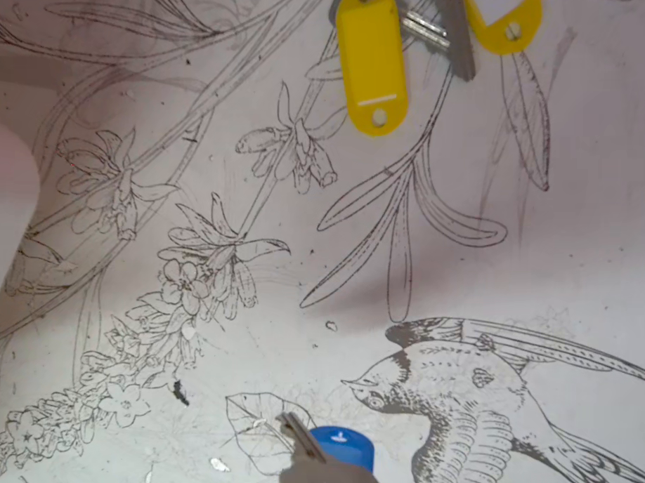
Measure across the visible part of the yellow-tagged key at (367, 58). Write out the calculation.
True size ≈ 2.2 cm
Opposite edges: (340, 62), (403, 55)
Size in pixels = √((403 - 340)² + (62 - 55)²) = 63 px
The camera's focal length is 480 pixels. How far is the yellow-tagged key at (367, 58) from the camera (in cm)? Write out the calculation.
Depth = focal length · true size / size in pixels = 480 · 2.2 / 63 = 16.8 cm
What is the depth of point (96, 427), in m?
0.212
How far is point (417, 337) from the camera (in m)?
0.187
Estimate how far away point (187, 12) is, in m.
0.182
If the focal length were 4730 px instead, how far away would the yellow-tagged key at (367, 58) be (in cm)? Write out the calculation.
Depth = focal length · true size / size in pixels = 4730 · 2.2 / 63 = 165.2 cm
